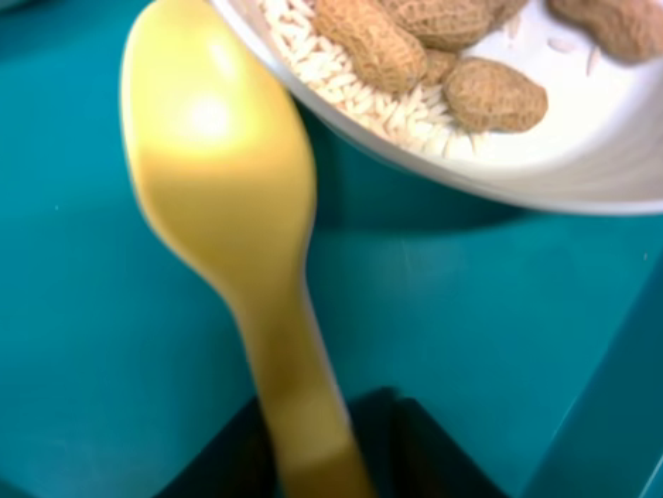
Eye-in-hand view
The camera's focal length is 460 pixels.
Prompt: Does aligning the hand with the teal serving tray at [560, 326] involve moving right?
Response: yes

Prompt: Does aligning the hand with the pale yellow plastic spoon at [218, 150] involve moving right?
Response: no

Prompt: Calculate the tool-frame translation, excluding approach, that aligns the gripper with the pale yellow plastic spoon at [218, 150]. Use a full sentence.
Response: Aligning the claw with the pale yellow plastic spoon at [218, 150] in the gripper frame takes 2.1 cm to the left and 5.3 cm up.

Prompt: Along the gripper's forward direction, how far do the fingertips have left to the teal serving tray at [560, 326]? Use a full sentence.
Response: Along the gripper's pointing direction, the teal serving tray at [560, 326] lies ahead of the fingertips by 1.7 cm.

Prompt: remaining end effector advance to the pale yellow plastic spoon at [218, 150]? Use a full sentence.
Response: In the gripper's forward direction, the gap from the tips to the pale yellow plastic spoon at [218, 150] measures 1.3 cm.

